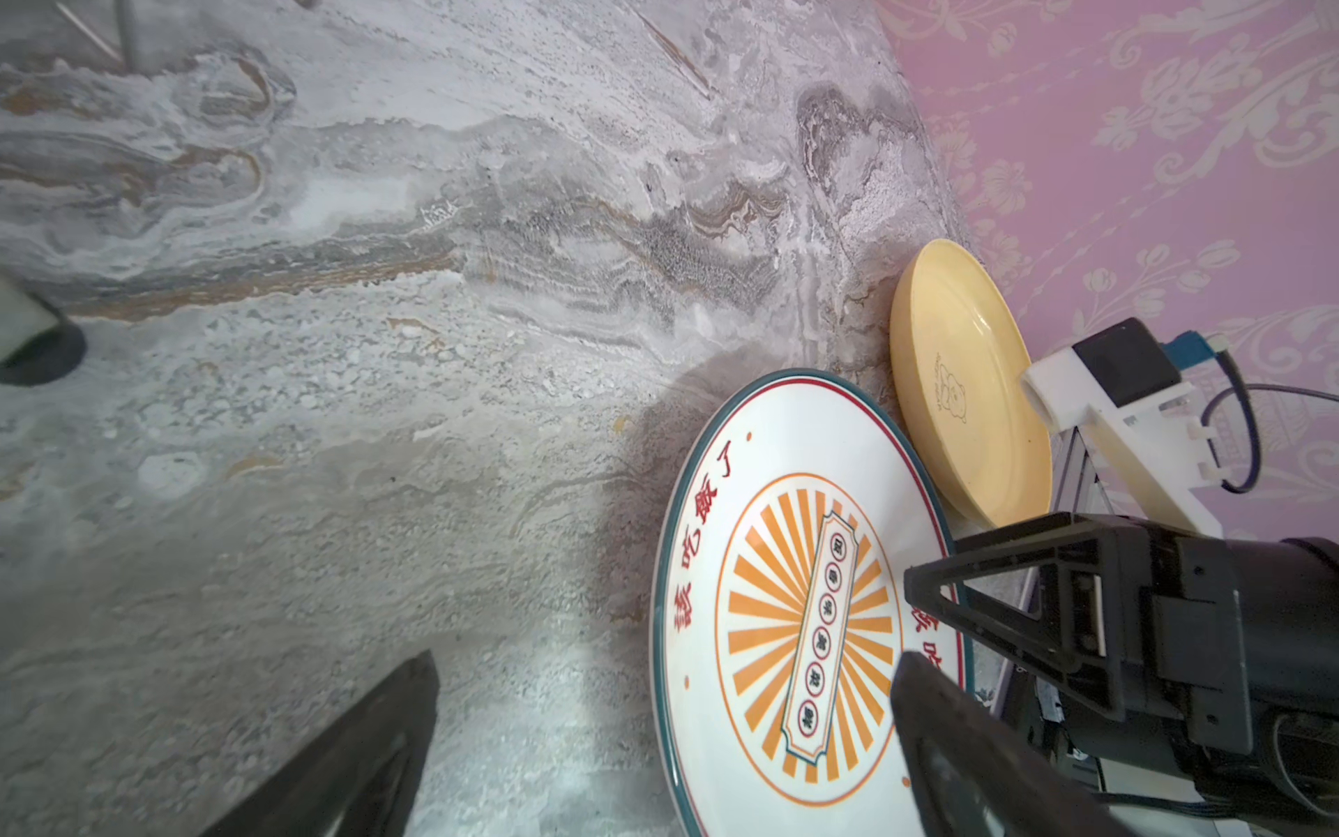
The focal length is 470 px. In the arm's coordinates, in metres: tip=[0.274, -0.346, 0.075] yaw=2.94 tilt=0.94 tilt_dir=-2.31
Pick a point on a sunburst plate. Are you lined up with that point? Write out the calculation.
Sunburst plate: at (797, 616)
Spot straight below the gripper: (537, 642)
Gap right in the picture: about 0.112 m
Gap up in the picture: about 0.001 m
Picture right, in the arm's axes = (cos(yaw), sin(yaw)) = (cos(2.94), sin(2.94)) = (-0.980, 0.200)
Picture up, in the arm's axes = (-sin(yaw), cos(yaw)) = (-0.200, -0.980)
Move = gap right * picture right + gap up * picture up = 0.112 * (-0.980, 0.200) + 0.001 * (-0.200, -0.980) = (-0.110, 0.021) m
Target = tip + move = (0.274, -0.346) + (-0.110, 0.021) = (0.164, -0.325) m
Distance to move = sqrt((-0.110)^2 + 0.021^2) = 0.112 m
Lined up (within 0.02 m)? 0.112 >= 0.02, so no
